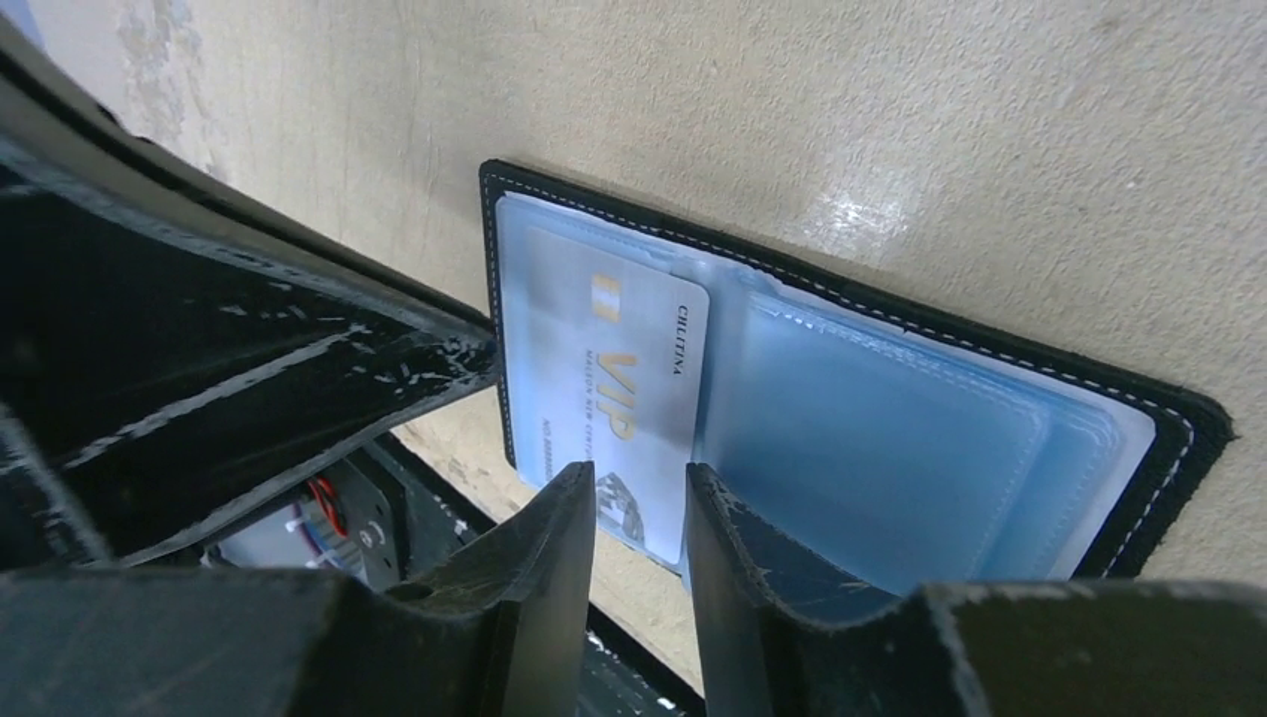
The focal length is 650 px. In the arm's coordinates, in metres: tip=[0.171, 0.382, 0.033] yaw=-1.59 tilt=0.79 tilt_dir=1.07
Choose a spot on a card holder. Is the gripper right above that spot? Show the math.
Card holder: at (956, 454)
Where the gripper would land: (682, 451)
Offset right in the image ≈ 0.060 m
Offset up in the image ≈ 0.028 m
Image right, in the arm's axes = (cos(yaw), sin(yaw)) = (cos(-1.59), sin(-1.59)) = (-0.019, -1.000)
Image up, in the arm's axes = (-sin(yaw), cos(yaw)) = (1.000, -0.019)
Move = offset right · image right + offset up · image up = 0.060 · (-0.019, -1.000) + 0.028 · (1.000, -0.019) = (0.027, -0.061) m
Goal = tip + move = (0.171, 0.382) + (0.027, -0.061) = (0.198, 0.321) m
Length of the move = √(0.027² + (-0.061)²) = 0.067 m
Lined up (within 0.02 m)? 0.067 ≥ 0.02, so no
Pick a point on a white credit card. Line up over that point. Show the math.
White credit card: at (608, 359)
Where the gripper would land: (682, 451)
Offset right in the image ≈ -0.021 m
Offset up in the image ≈ 0.019 m
Image right, in the arm's axes = (cos(yaw), sin(yaw)) = (cos(-1.59), sin(-1.59)) = (-0.019, -1.000)
Image up, in the arm's axes = (-sin(yaw), cos(yaw)) = (1.000, -0.019)
Move = offset right · image right + offset up · image up = -0.021 · (-0.019, -1.000) + 0.019 · (1.000, -0.019) = (0.019, 0.021) m
Goal = tip + move = (0.171, 0.382) + (0.019, 0.021) = (0.190, 0.403) m
Length of the move = √(0.019² + 0.021²) = 0.028 m
Already lined up (within 0.02 m)? 0.028 ≥ 0.02, so no
